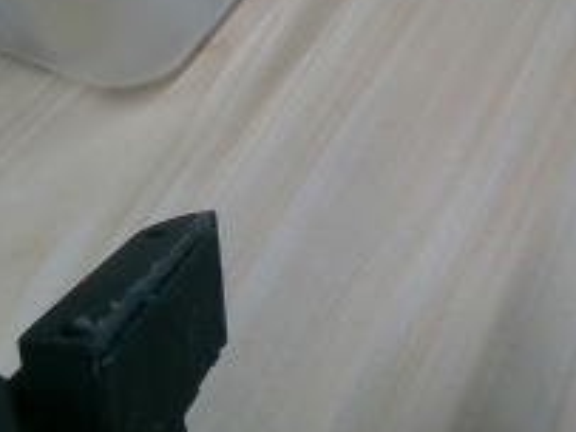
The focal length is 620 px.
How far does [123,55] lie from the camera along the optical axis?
173 millimetres

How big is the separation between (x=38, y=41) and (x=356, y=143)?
89 mm

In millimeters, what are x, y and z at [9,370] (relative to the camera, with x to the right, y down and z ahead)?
(-63, 36, 157)

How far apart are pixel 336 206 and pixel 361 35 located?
0.064m

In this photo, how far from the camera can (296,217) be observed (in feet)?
0.552

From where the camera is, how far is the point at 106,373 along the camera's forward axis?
0.224 ft

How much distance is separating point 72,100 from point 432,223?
0.369 feet

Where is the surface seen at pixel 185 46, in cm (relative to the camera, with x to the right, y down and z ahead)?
(-2.8, -4.9, 18.6)

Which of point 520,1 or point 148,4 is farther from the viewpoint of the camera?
point 520,1

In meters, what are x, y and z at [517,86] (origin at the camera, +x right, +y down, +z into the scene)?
(0.071, -0.040, 0.181)

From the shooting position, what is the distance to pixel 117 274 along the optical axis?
0.080 metres

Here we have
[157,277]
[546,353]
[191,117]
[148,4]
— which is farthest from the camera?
[191,117]

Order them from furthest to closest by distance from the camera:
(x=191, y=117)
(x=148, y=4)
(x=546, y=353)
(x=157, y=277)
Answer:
(x=191, y=117) → (x=148, y=4) → (x=546, y=353) → (x=157, y=277)

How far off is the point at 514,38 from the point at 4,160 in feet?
0.513

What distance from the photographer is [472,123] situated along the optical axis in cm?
17.6

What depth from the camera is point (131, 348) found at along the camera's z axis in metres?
0.073

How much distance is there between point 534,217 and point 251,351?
0.082 m

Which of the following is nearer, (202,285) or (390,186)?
(202,285)

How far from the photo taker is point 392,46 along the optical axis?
194mm

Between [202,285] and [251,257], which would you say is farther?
[251,257]

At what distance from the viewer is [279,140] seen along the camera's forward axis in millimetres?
181

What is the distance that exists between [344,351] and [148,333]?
3.16 inches

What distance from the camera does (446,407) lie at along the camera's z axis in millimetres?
138
